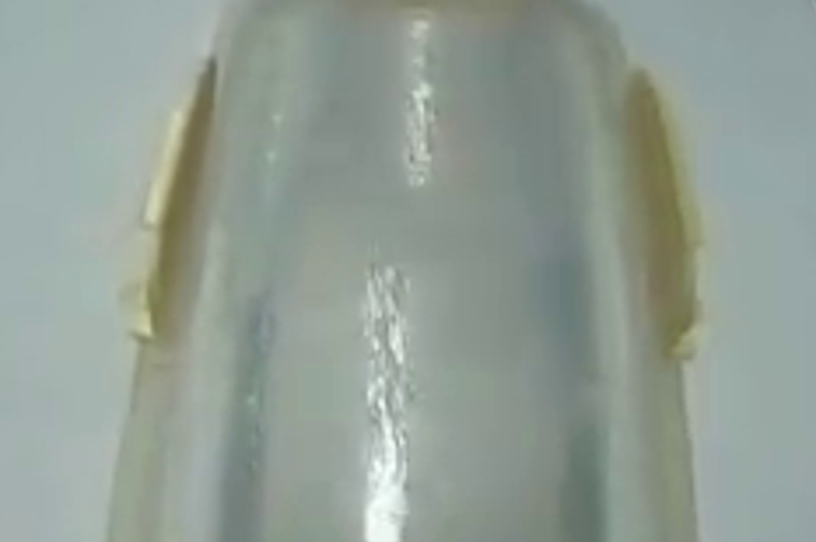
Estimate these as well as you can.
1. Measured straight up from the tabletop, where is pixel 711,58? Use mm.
0
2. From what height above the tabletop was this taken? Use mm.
215
